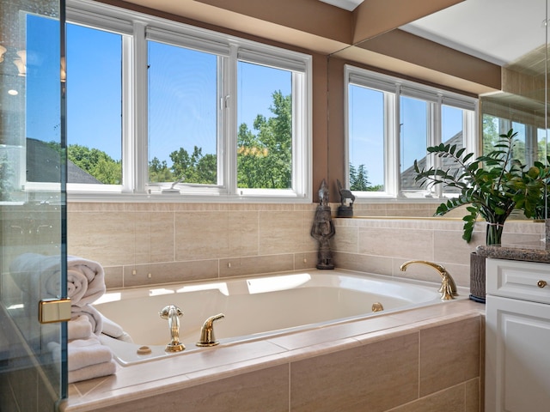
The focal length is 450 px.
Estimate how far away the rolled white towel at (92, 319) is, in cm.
144.4
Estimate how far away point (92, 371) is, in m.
1.159
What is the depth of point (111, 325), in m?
1.700
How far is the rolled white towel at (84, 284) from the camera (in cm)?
142.4
